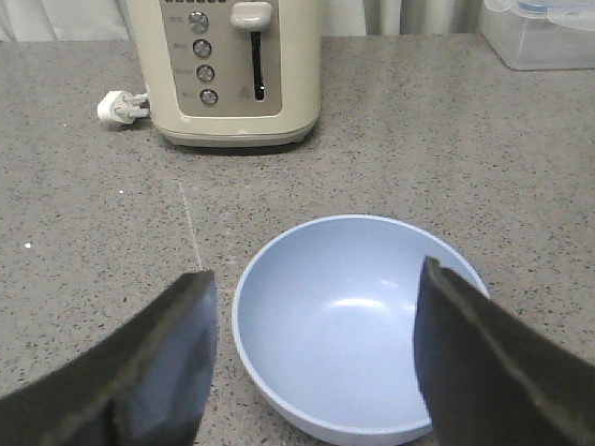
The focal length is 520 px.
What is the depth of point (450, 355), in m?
0.097
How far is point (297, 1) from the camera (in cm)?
37.9
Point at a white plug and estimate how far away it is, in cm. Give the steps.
Position in the image: (121, 107)
Edges: (123, 91), (123, 123)
Size in the image = 123 - 91 = 32 px
Real size: about 3.0 cm
Distance = focal length * real size / size in the image = 520 * 3.0 / 32 = 48.8 cm
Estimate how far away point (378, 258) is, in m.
0.329
